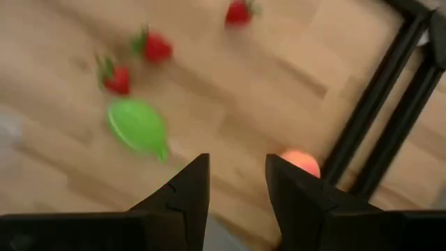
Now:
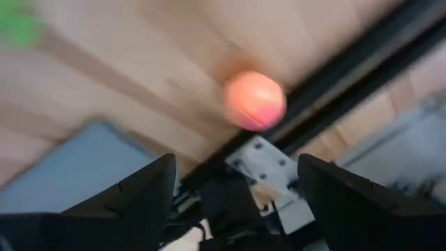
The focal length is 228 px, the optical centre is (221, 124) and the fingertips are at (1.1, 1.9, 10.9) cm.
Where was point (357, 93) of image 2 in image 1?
[379, 158]
